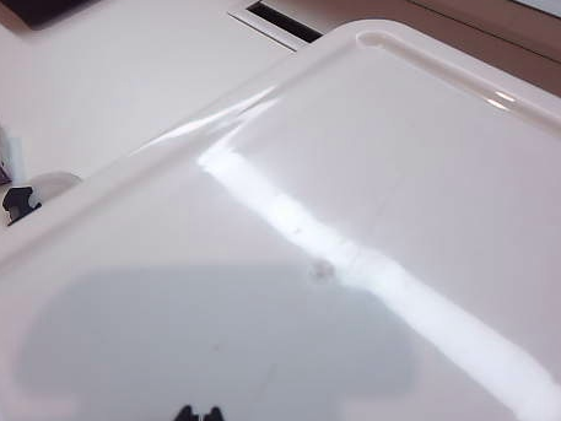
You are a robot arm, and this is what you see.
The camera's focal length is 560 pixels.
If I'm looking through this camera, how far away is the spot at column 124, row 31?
493 mm.
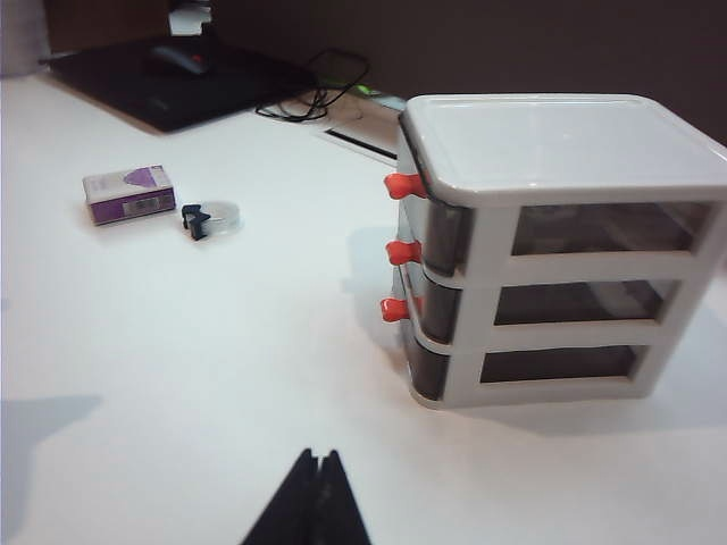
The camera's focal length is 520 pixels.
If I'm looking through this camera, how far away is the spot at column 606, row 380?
331 mm.
